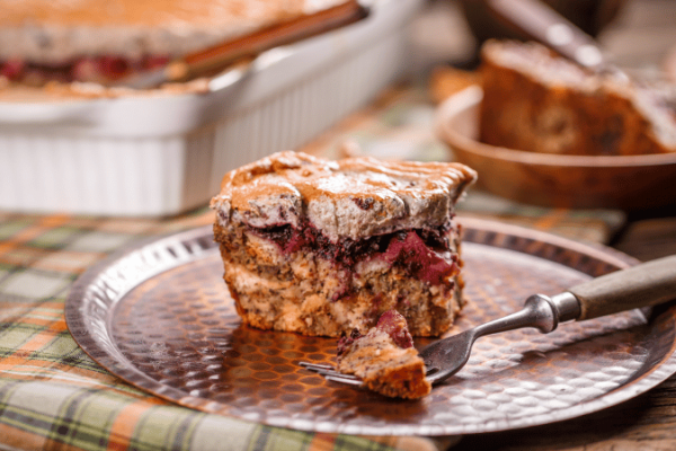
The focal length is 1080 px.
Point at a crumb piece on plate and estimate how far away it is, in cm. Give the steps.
Location: (385, 359)
Endpoints: (350, 334), (429, 390)
Size in pixels = sqrt((429 - 350)**2 + (390 - 334)**2) = 97 px
Physical size ~ 2.8 cm
Depth = focal length * physical size / size in pixels = 1080 * 2.8 / 97 = 31.2 cm
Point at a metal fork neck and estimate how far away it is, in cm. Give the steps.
Location: (536, 315)
Endpoints: (476, 332), (578, 303)
Size in pixels = sqrt((578 - 476)**2 + (332 - 303)**2) = 106 px
Physical size ~ 3.4 cm
Depth = focal length * physical size / size in pixels = 1080 * 3.4 / 106 = 34.6 cm
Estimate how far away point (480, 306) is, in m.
0.376
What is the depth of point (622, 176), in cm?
45.6
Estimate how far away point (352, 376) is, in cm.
31.8
